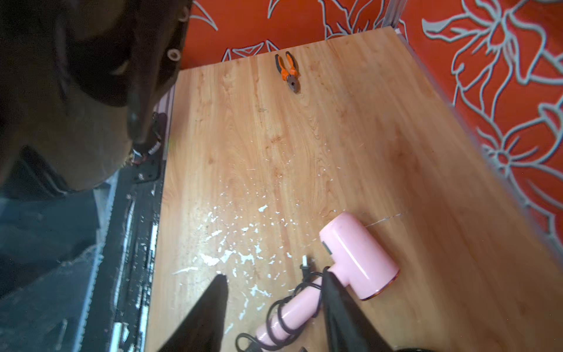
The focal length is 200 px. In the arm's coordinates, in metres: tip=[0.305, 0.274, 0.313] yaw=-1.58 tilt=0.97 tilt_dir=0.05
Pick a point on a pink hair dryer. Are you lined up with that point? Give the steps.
Pink hair dryer: pixel (359, 252)
Where the gripper would land if lowered straight down: (288, 287)
Error right in the picture ≈ 0.111 m
Error up in the picture ≈ 0.044 m
Picture right, in the arm's axes = (cos(yaw), sin(yaw)) = (cos(-1.58), sin(-1.58)) = (-0.009, -1.000)
Picture up, in the arm's axes = (-sin(yaw), cos(yaw)) = (1.000, -0.009)
Move = error right × picture right + error up × picture up = 0.111 × (-0.009, -1.000) + 0.044 × (1.000, -0.009) = (0.043, -0.111) m
Target = tip + move = (0.305, 0.274) + (0.043, -0.111) = (0.348, 0.163) m
Distance to move = √(0.043² + (-0.111)²) = 0.119 m
Lined up (within 0.02 m)? 0.119 ≥ 0.02, so no
